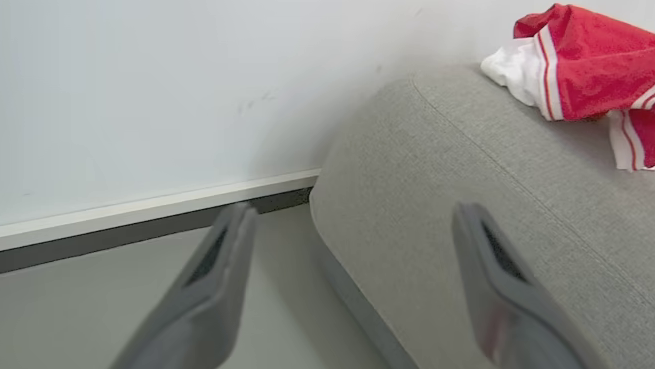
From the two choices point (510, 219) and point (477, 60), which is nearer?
point (510, 219)

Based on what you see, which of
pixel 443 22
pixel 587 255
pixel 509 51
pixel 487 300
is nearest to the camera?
pixel 487 300

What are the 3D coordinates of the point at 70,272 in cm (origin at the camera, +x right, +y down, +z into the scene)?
(-30.4, 10.4, 58.4)

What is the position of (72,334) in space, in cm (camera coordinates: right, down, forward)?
(-27.4, 16.2, 53.0)

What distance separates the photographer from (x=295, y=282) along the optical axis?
690mm

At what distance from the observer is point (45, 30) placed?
0.408 m

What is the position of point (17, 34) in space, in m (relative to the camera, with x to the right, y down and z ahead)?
(-0.253, -0.123, 0.398)

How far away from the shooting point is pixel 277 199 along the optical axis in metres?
0.762

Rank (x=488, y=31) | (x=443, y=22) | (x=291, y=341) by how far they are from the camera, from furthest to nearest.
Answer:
(x=488, y=31) > (x=443, y=22) > (x=291, y=341)

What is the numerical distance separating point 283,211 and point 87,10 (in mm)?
440

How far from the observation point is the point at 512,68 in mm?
526

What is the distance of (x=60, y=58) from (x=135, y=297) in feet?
0.961

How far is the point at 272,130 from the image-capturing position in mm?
657

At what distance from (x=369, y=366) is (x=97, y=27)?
0.492 metres

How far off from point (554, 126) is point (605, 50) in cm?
10.5

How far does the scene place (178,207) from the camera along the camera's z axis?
635mm

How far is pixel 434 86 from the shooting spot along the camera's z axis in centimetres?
52.0

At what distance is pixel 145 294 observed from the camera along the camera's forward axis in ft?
1.954

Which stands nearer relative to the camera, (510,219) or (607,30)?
(510,219)

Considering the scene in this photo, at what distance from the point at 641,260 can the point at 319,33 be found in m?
0.411

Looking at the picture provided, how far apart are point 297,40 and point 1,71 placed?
29.9 centimetres

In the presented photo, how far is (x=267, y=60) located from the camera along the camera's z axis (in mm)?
569

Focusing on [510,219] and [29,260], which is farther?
[29,260]
